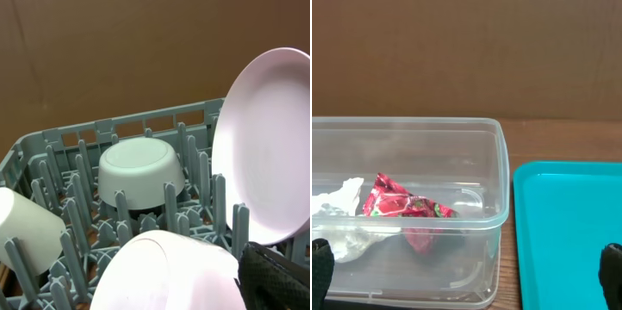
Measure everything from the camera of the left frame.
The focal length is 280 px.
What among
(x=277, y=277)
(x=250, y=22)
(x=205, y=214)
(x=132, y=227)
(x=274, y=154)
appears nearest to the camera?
(x=277, y=277)

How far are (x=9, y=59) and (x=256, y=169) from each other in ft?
1.575

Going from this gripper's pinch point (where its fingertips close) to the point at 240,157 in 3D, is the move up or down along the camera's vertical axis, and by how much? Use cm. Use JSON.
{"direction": "up", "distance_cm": 3.2}

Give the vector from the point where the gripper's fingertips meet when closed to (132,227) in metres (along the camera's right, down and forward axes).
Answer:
(-0.010, 0.054, 0.247)

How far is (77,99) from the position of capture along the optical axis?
1.862ft

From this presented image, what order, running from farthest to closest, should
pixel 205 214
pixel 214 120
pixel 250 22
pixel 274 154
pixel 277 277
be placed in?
pixel 250 22
pixel 214 120
pixel 205 214
pixel 274 154
pixel 277 277

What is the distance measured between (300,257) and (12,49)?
0.553 metres

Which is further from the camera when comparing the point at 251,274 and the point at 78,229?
the point at 78,229

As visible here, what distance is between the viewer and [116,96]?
57.7 cm

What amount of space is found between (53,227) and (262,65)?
0.278 m

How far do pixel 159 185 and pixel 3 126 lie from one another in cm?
42.8

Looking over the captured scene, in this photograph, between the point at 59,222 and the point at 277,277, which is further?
the point at 59,222

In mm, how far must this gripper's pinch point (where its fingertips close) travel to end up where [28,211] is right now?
215

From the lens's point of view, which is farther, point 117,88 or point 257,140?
point 117,88

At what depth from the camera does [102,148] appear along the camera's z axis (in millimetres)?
486

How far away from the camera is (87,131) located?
0.476m

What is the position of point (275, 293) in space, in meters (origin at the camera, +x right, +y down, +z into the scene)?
(0.032, 0.038, 0.083)

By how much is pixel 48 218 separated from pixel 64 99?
0.333 metres

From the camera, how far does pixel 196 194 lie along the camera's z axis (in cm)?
41.7

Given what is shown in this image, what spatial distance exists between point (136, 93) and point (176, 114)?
12.8 centimetres

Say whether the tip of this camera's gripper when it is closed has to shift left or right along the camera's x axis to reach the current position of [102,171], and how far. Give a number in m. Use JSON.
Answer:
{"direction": "left", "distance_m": 0.048}

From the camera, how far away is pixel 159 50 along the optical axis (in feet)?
1.806

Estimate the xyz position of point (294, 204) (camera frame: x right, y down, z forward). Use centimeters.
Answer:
(12.0, 4.4, 27.0)

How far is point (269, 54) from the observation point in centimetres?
28.5

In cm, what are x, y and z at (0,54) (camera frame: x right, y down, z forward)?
(-30.2, -19.8, 50.2)

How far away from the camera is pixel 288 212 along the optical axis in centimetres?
27.2

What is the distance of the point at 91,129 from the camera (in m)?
0.469
